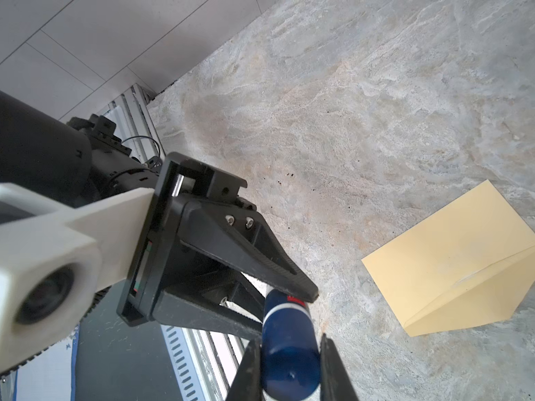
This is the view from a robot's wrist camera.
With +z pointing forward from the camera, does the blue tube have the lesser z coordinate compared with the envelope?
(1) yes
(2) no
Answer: (1)
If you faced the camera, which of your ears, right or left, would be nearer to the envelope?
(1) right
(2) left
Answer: (2)
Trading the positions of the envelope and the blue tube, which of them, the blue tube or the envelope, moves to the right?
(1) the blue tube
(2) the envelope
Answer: (1)
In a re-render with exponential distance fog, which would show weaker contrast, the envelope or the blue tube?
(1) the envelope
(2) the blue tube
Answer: (1)
